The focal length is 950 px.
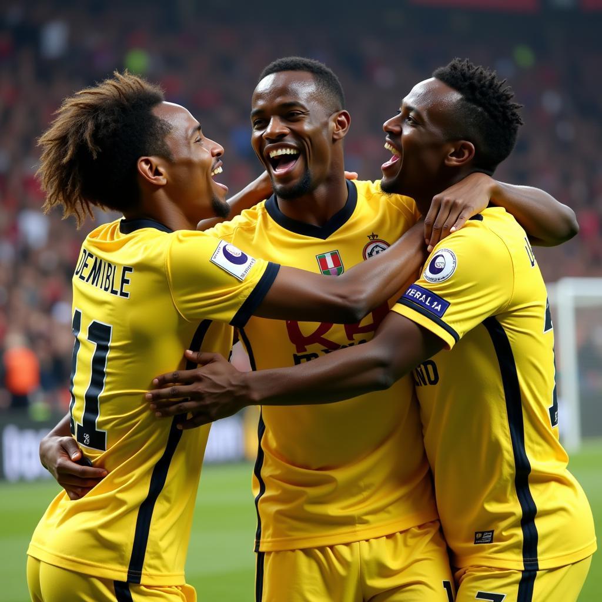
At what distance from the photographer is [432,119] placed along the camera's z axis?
11.8 ft

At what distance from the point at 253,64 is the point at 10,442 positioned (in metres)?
14.1

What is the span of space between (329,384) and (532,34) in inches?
1054

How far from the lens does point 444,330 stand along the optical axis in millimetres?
3150

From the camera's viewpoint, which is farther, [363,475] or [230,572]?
[230,572]

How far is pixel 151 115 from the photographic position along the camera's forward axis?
358cm

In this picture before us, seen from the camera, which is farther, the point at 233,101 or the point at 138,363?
the point at 233,101

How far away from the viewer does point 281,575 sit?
349cm

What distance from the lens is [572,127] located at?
85.6 feet

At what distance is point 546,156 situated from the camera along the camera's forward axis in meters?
24.9

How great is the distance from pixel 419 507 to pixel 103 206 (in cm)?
165

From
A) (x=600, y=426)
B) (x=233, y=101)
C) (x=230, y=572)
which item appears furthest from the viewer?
(x=233, y=101)

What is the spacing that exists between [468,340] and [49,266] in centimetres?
1503

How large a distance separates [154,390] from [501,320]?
1226 mm

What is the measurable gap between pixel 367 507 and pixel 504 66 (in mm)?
25229

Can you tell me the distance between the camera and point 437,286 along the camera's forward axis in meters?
3.18

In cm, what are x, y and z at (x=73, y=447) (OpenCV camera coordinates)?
(-82, 53, 344)

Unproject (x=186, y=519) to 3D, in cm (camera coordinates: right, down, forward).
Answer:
(-41, 77, 336)

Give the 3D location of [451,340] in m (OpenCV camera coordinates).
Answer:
(0.50, 0.13, 3.16)

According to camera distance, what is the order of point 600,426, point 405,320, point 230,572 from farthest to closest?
1. point 600,426
2. point 230,572
3. point 405,320

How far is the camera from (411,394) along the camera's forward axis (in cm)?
356

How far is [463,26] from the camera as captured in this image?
89.2 ft

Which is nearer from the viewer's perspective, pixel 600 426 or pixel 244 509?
pixel 244 509
